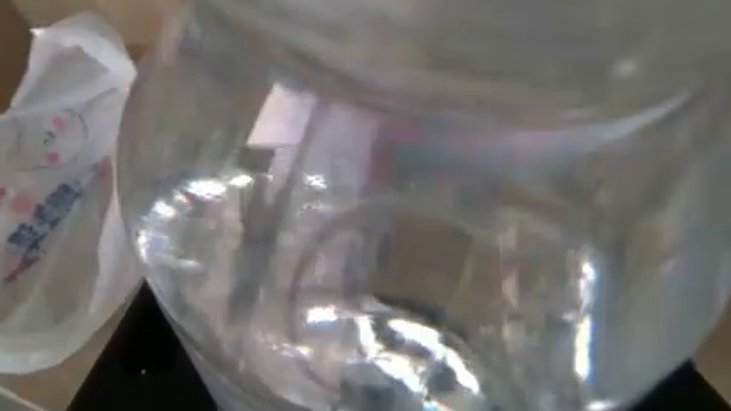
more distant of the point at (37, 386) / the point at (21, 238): the point at (21, 238)
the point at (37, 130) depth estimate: 22.5 inches
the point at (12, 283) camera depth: 21.5 inches
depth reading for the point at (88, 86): 22.1 inches
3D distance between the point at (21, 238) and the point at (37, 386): 6.9 inches
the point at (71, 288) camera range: 21.2 inches
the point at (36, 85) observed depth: 20.3 inches
